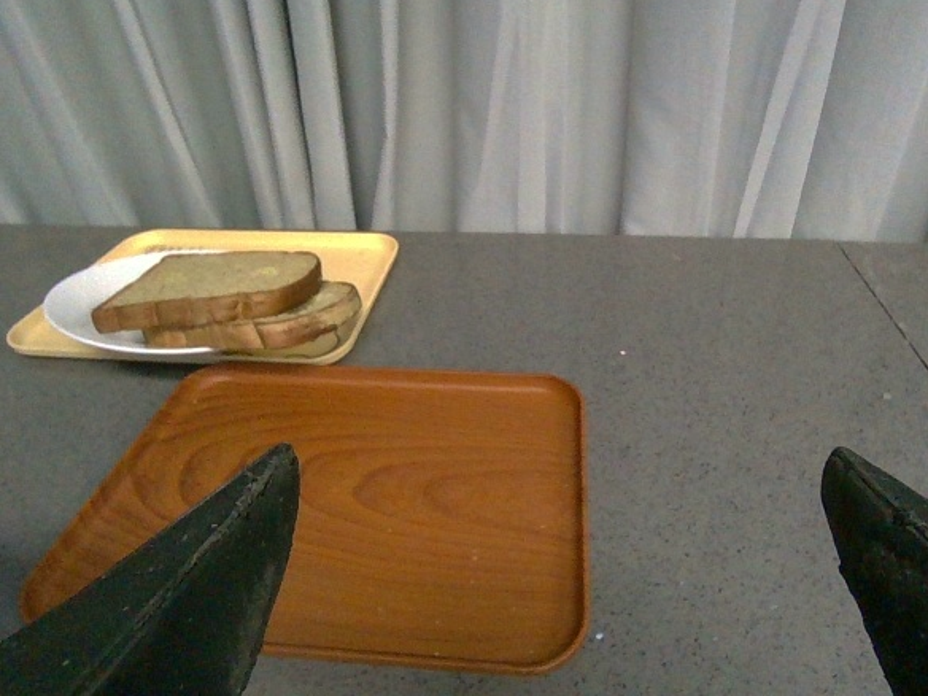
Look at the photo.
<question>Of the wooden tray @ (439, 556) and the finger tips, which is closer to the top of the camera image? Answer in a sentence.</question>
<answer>The finger tips are closer to the top edge than the wooden tray @ (439, 556).</answer>
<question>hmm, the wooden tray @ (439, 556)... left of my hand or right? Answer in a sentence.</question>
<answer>In this image, the wooden tray @ (439, 556) sits on the gripper's left.</answer>
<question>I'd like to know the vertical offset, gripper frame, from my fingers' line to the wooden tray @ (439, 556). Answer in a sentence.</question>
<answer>In the eye-in-hand camera, the up/down gap between the gripper's aim and the wooden tray @ (439, 556) is 22.8 cm down.</answer>
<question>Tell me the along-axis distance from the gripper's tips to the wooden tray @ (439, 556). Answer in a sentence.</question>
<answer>The axial distance from the jaws to the wooden tray @ (439, 556) is 17.0 cm.</answer>
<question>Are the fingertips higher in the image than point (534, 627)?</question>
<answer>Yes.</answer>
